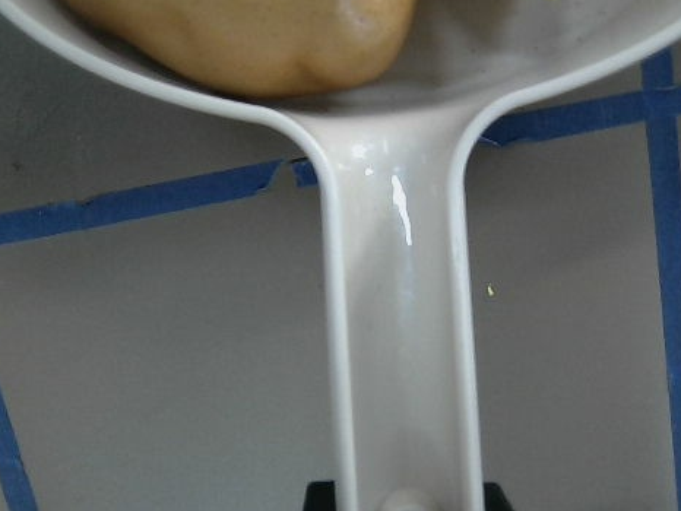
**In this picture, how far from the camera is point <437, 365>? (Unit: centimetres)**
It's 14.5 centimetres away.

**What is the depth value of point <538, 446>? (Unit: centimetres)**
The camera is 23.6 centimetres from point <538, 446>.

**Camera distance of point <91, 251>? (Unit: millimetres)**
222 millimetres, roughly.

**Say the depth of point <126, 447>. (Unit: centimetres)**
The depth is 23.4 centimetres.

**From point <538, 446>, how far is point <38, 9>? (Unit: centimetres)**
20.2 centimetres

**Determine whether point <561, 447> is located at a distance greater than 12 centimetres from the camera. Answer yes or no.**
Yes

